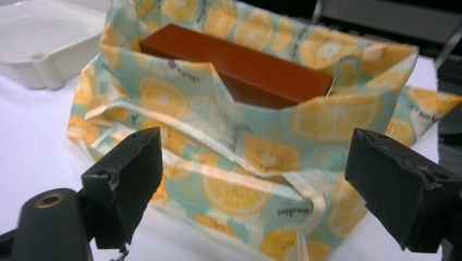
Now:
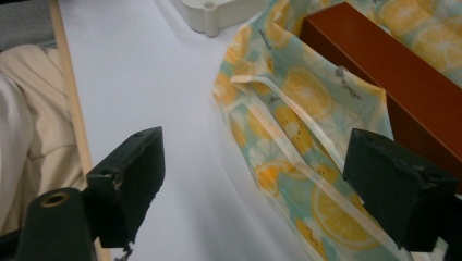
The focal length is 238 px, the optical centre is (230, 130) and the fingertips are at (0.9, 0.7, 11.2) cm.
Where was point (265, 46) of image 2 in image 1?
[110, 74]
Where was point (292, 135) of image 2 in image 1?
[164, 141]
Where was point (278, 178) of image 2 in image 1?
[166, 187]
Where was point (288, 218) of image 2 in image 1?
[184, 216]
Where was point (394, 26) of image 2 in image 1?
[218, 33]
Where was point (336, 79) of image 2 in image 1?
[173, 71]
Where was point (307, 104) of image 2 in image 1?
[168, 109]
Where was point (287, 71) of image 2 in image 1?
[138, 88]
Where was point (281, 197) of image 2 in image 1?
[174, 202]
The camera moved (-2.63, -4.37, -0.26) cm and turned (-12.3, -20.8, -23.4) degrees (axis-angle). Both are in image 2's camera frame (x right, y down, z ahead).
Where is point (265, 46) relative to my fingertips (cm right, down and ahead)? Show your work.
Match in image 1: (110, 74)
Lens distortion: small
With the camera's turn undone = (110, 74) rotated by (12.3, 20.8, 23.4) degrees = (239, -2)
Disparity in y = -2 − 46 = -48 px
Pixels from centre = -2 − 130 = -132 px
Depth = (focal length × move down − pixels from centre × move ahead) / disparity = (238 × (-4.37) − (-132) × (-0.26)) / (-48) = (-1040.06 − 34.32) / (-48) = -1074.38 / (-48) = 22.4 cm
Right of the camera = (x − centre x) × depth / focal length = (265 − 230) × 22.4 / 238 = 3.3 cm
Down from the camera = (y − centre y) × depth / focal length = (46 − 130) × 22.4 / 238 = -7.9 cm
Offset = (right, down, depth) − fingertips = (3.3, -7.9, 22.4) − (0.9, 0.7, 11.2) = (2.4, -8.6, 11.2) cm
Would closing now pinch that exact spot? no
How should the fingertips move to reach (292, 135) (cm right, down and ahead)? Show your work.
Match in image 1: (164, 141)
Lens distortion: small
With the camera's turn undone = (164, 141) rotated by (12.3, 20.8, 23.4) degrees = (261, 81)
Disparity in y = 81 − 135 = -54 px
Pixels from centre = 81 − 130 = -49 px
Depth = (focal length × move down − pixels from centre × move ahead) / disparity = (238 × (-4.37) − (-49) × (-0.26)) / (-54) = (-1040.06 − 12.74) / (-54) = -1052.8 / (-54) = 19.5 cm
Right of the camera = (x − centre x) × depth / focal length = (292 − 230) × 19.5 / 238 = 5.1 cm
Down from the camera = (y − centre y) × depth / focal length = (135 − 130) × 19.5 / 238 = 0.4 cm
Offset = (right, down, depth) − fingertips = (5.1, 0.4, 19.5) − (0.9, 0.7, 11.2) = (4.2, -0.3, 8.3) cm
Would closing now pinch that exact spot? no
